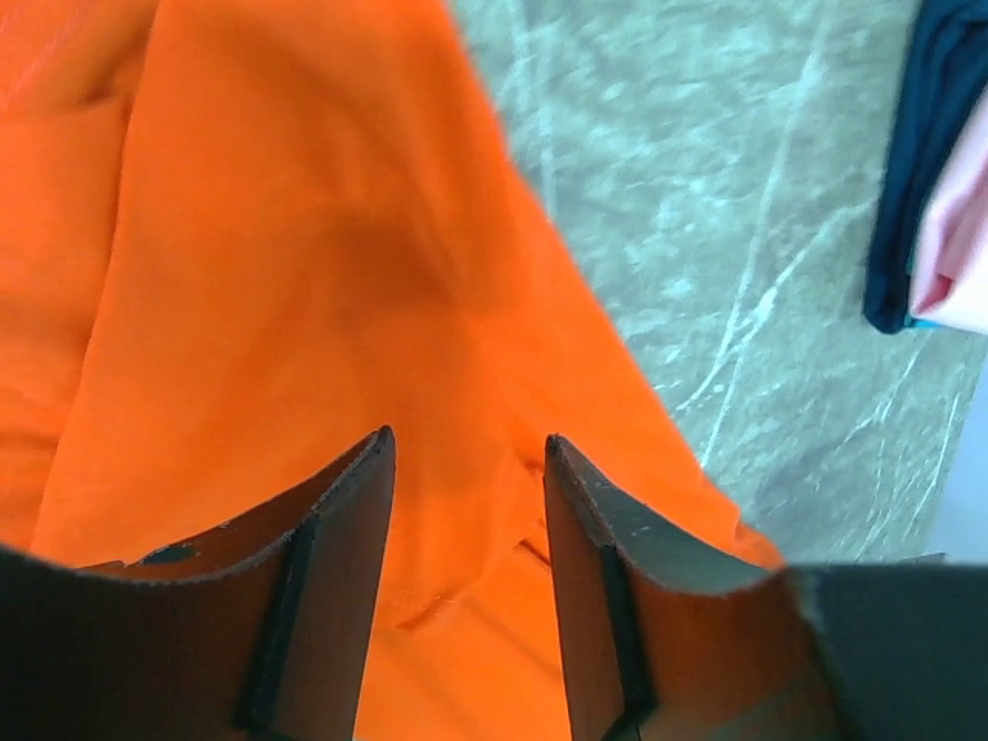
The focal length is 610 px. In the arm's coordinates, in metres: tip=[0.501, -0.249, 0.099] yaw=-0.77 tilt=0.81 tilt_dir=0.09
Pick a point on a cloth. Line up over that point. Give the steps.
Cloth: pixel (280, 247)
Spot straight below the gripper: (355, 371)
Gap right in the image: about -0.022 m
Gap up in the image: about 0.043 m
Image right, in the arm's axes = (cos(yaw), sin(yaw)) = (cos(-0.77), sin(-0.77)) = (0.718, -0.696)
Image up, in the arm's axes = (-sin(yaw), cos(yaw)) = (0.696, 0.718)
Move = gap right * image right + gap up * image up = -0.022 * (0.718, -0.696) + 0.043 * (0.696, 0.718) = (0.014, 0.046) m
Target = tip + move = (0.501, -0.249) + (0.014, 0.046) = (0.515, -0.203) m
Distance to move = sqrt(0.014^2 + 0.046^2) = 0.048 m
Lined up already (within 0.02 m)? 0.048 >= 0.02, so no
